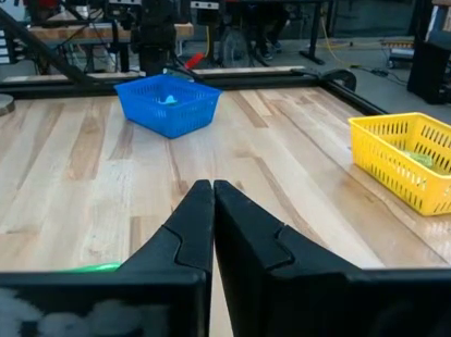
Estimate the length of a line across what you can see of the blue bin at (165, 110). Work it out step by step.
True size ≈ 16.6 cm
Opposite edges: (116, 91), (212, 117)
Size in the image = √((212 - 116)² + (117 - 91)²) = 99 px
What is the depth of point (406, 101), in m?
3.141
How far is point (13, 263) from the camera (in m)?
0.310
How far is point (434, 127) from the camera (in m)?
0.452
